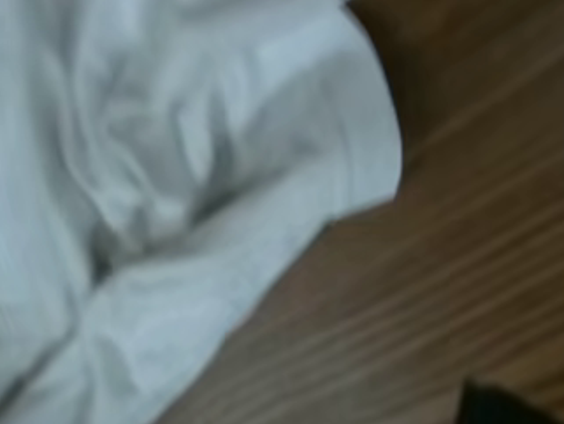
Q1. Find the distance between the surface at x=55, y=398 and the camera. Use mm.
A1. 312 millimetres.

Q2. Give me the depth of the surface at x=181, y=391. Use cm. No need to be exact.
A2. 30 centimetres.

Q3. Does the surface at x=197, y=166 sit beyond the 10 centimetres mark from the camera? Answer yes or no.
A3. Yes.

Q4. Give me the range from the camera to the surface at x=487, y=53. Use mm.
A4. 214 millimetres.

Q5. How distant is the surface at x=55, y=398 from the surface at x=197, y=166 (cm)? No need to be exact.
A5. 17 centimetres.

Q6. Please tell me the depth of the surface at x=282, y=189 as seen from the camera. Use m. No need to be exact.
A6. 0.25 metres.

